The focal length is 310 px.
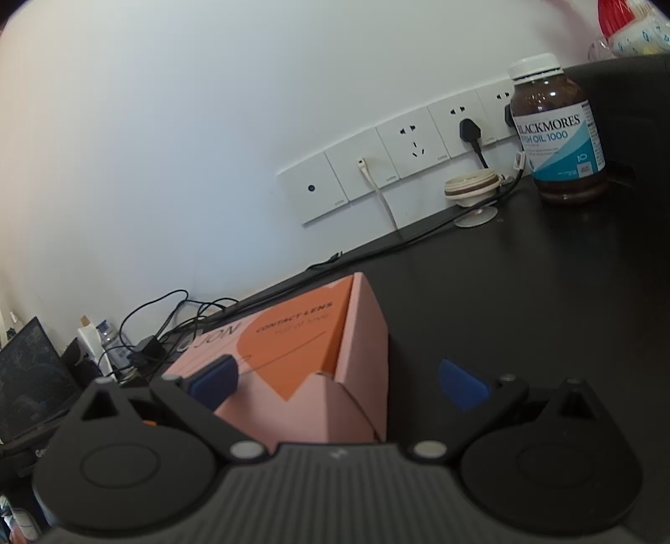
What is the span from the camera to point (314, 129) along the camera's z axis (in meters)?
0.421

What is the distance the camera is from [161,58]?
37.5cm

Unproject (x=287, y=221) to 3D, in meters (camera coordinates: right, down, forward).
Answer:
(-0.078, -0.102, 0.484)

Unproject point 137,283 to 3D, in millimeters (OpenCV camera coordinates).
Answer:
(-427, -4, 569)

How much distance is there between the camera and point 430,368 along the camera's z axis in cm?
19.0

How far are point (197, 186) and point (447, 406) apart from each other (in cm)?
49.7

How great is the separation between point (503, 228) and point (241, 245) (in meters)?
0.403

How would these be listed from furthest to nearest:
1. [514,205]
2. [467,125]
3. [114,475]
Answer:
[467,125]
[514,205]
[114,475]

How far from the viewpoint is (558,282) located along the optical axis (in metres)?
0.186

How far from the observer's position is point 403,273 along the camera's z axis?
32.6 cm

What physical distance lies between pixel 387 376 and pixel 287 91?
16.59 inches

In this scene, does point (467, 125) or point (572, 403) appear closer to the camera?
point (572, 403)

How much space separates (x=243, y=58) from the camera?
37.6cm

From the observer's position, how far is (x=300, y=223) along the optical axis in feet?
1.587

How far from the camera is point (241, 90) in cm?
40.1

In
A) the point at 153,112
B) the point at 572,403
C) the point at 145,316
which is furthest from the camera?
the point at 145,316

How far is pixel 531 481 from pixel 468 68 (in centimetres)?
50.3

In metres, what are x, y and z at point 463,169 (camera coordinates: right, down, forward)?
(0.190, -0.175, 0.416)

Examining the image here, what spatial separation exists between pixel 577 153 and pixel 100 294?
91.4 cm

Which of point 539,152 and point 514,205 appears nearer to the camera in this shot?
point 539,152

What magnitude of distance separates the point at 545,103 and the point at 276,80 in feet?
1.217

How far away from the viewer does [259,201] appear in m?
0.474

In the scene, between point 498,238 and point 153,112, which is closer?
point 498,238
